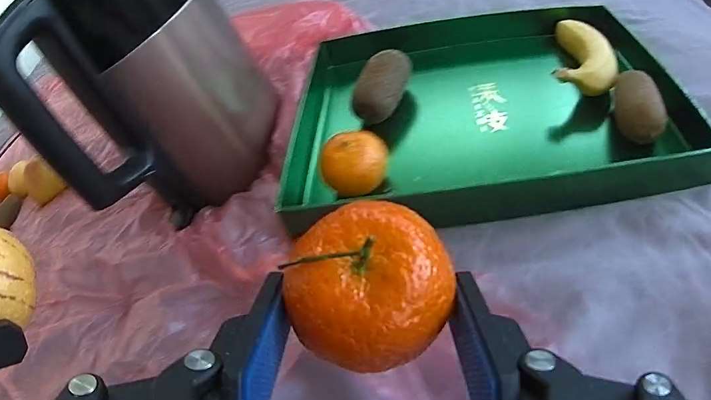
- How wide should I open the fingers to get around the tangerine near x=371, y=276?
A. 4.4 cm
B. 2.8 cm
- A
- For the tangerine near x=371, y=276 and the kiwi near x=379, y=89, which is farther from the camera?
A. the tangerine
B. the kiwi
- B
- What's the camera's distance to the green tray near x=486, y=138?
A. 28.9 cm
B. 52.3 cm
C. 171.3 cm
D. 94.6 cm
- A
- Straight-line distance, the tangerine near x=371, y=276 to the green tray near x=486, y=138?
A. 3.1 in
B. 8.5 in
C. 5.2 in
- B
